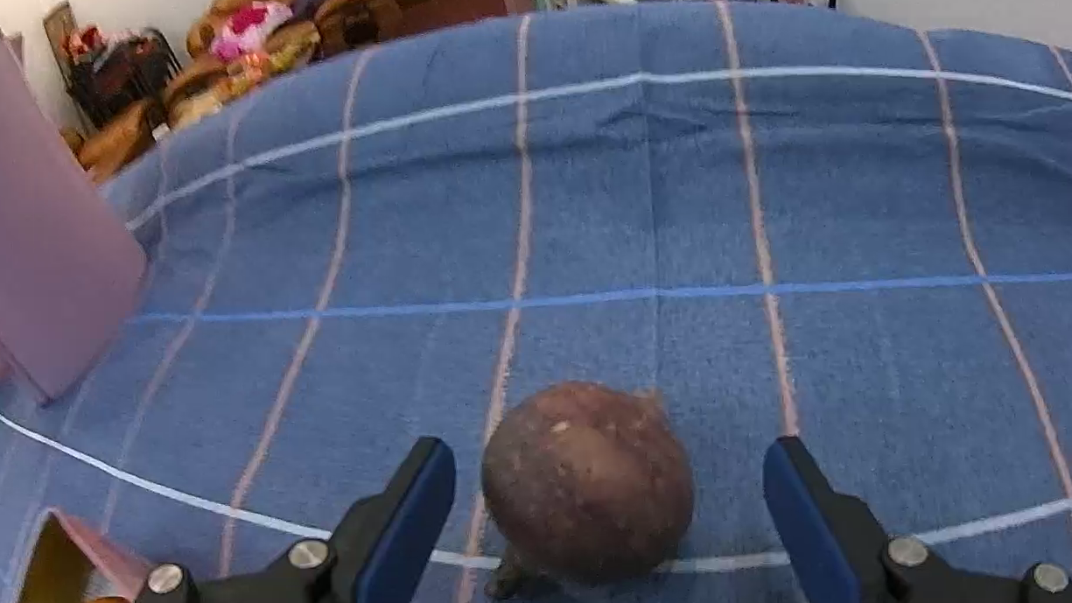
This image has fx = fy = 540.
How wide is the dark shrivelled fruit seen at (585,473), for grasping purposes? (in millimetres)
About 45mm.

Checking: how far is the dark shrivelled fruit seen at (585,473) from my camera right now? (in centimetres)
About 10.1cm.

